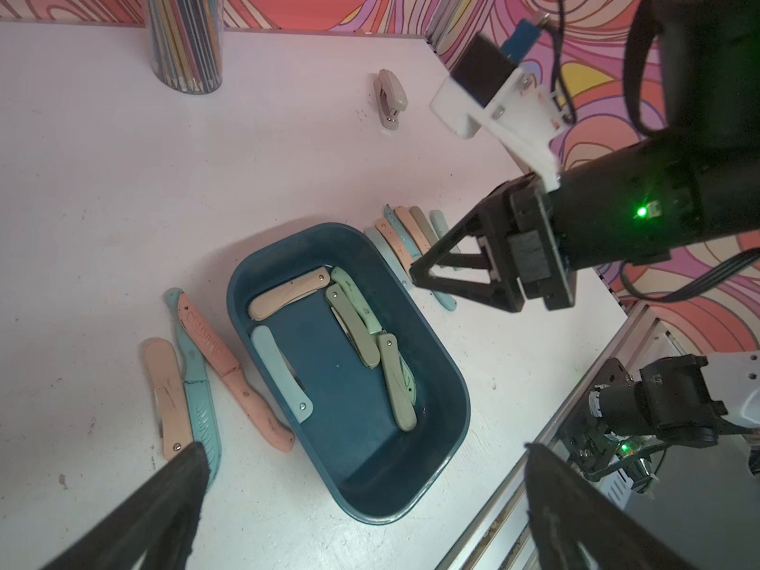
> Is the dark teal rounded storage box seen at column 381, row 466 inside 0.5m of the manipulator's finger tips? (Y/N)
Y
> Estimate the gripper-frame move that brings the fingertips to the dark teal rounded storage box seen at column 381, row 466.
right by 0.020m, then down by 0.202m, then forward by 0.137m
